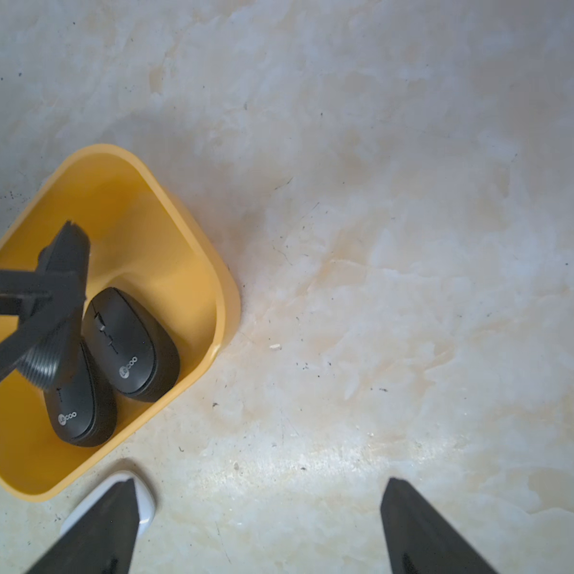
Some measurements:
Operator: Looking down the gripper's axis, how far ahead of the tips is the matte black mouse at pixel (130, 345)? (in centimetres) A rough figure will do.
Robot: Looks like 14 cm.
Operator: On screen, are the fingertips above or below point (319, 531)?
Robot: The fingertips appear above point (319, 531) in the frame.
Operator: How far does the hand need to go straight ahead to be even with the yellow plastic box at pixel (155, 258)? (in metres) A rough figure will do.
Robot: I'd say 0.19 m.
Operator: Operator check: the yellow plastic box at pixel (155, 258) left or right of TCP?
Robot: Easy: left.
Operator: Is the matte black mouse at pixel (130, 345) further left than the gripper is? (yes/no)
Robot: Yes
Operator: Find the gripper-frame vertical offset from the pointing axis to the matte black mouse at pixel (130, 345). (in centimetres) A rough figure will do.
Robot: It's 5 cm down.
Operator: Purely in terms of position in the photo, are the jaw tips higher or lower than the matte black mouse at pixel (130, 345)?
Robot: In the photo, the jaw tips appear lower than the matte black mouse at pixel (130, 345).
